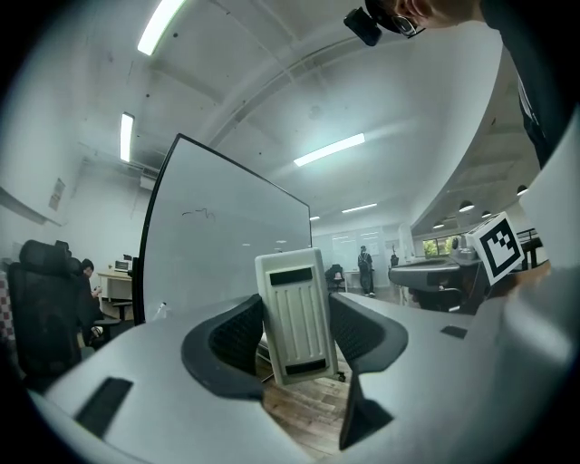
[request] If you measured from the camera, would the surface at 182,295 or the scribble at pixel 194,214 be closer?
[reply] the surface at 182,295
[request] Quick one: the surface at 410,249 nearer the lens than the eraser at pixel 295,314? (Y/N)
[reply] N
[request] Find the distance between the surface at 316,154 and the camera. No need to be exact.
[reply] 2.2 meters
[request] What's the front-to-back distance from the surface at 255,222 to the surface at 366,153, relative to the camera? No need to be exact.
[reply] 2.1 meters
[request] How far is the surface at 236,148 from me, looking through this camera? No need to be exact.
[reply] 2.8 meters
